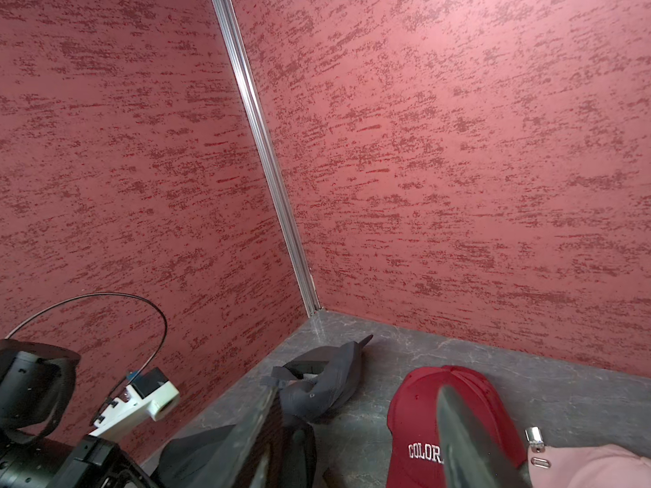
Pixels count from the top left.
If this photo were rotated a quarter turn counterclockwise, would the pink cap seen at column 603, row 476 end up above or below the red cap seen at column 417, row 478? Return JSON.
=> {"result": "above"}
If this photo were mirrored horizontally, would the red cap seen at column 417, row 478 appear to the left or right of the pink cap seen at column 603, row 476? Return JSON.
=> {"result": "right"}
